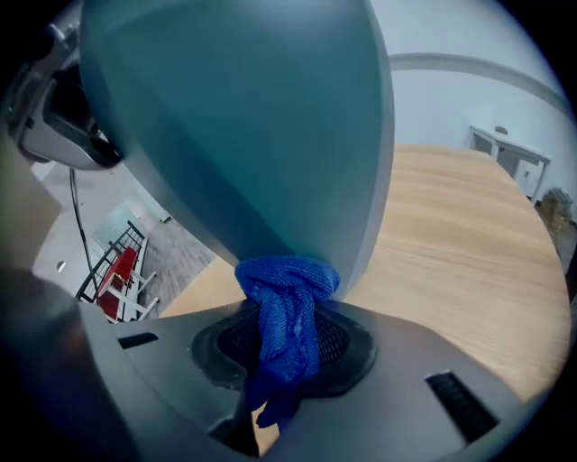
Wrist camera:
The distance from the camera to the blue cloth @ (287,316) is 78 mm.
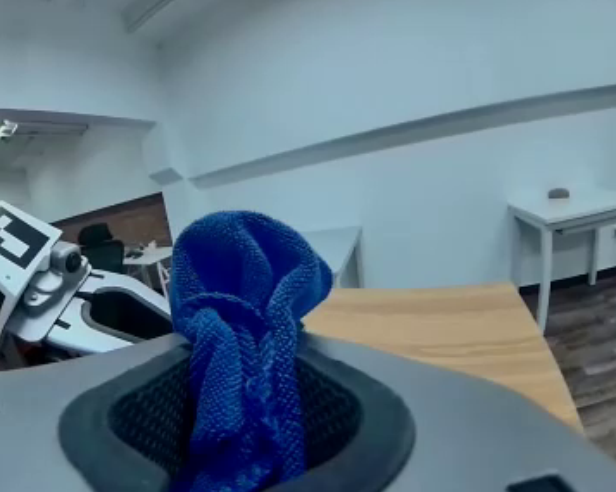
The distance from the camera to pixel (375,9) is 1614 mm.
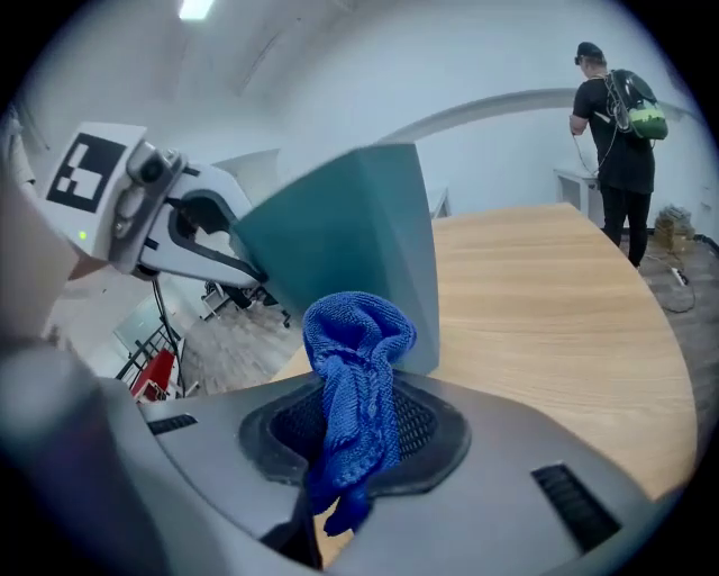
The distance from the camera to pixel (397,134) is 1497 mm.
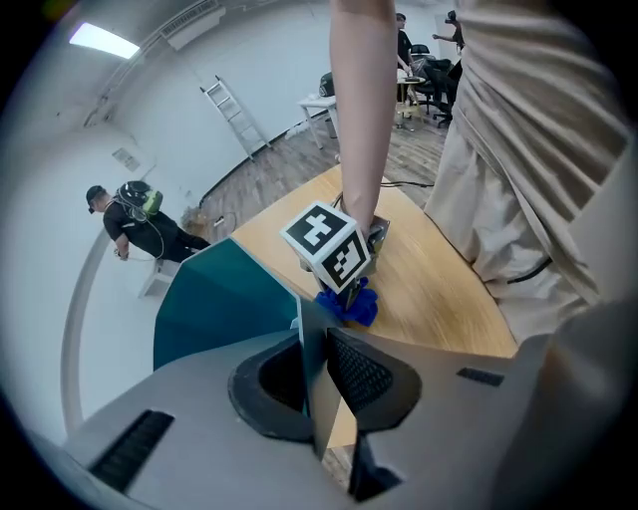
The distance from the camera to the cloth @ (350,304) is 267 mm.
